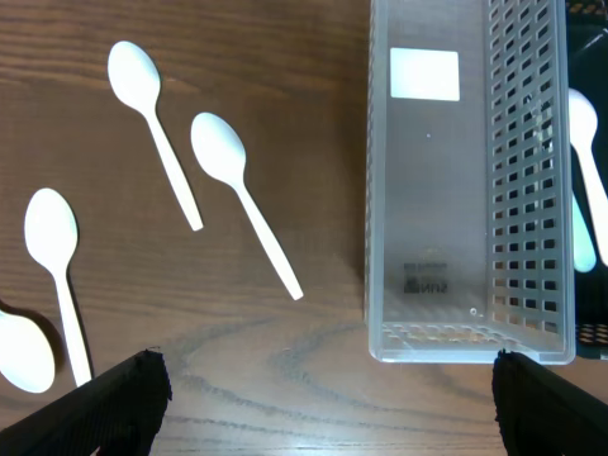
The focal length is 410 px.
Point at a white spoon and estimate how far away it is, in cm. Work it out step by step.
Position in the image: (219, 152)
Edges: (201, 115), (293, 298)
Apparent size = √((293 - 201)² + (298 - 115)²) = 205 px
Physical size ≈ 16.6 cm
Distance = focal length · physical size / apparent size = 410 · 16.6 / 205 = 33.2 cm
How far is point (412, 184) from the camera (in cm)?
34.4
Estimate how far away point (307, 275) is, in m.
0.329
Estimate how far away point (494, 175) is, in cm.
34.0
